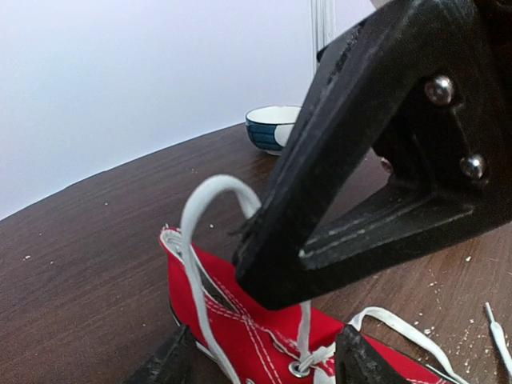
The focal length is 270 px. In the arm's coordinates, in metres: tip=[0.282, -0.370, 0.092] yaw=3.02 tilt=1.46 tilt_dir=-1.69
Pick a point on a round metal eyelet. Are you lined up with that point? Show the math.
Round metal eyelet: at (294, 366)
Spot straight below the gripper: (265, 339)
Error right in the picture ≈ 0.011 m
Error up in the picture ≈ -0.002 m
Picture right, in the arm's axes = (cos(yaw), sin(yaw)) = (cos(3.02), sin(3.02)) = (-0.993, 0.121)
Picture up, in the arm's axes = (-sin(yaw), cos(yaw)) = (-0.121, -0.993)
Move = error right · picture right + error up · picture up = 0.011 · (-0.993, 0.121) + (-0.002) · (-0.121, -0.993) = (-0.011, 0.003) m
Target = tip + move = (0.282, -0.370) + (-0.011, 0.003) = (0.271, -0.367) m
Length of the move = √((-0.011)² + 0.003²) = 0.011 m
Lined up (within 0.02 m)? 0.011 < 0.02, so yes
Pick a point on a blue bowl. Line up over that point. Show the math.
Blue bowl: at (269, 124)
Spot straight below the gripper: (265, 339)
Error right in the picture ≈ 0.004 m
Error up in the picture ≈ 0.331 m
Picture right, in the arm's axes = (cos(yaw), sin(yaw)) = (cos(3.02), sin(3.02)) = (-0.993, 0.121)
Picture up, in the arm's axes = (-sin(yaw), cos(yaw)) = (-0.121, -0.993)
Move = error right · picture right + error up · picture up = 0.004 · (-0.993, 0.121) + 0.331 · (-0.121, -0.993) = (-0.044, -0.328) m
Target = tip + move = (0.282, -0.370) + (-0.044, -0.328) = (0.238, -0.698) m
Length of the move = √((-0.044)² + (-0.328)²) = 0.331 m
Already lined up (within 0.02 m)? 0.331 ≥ 0.02, so no
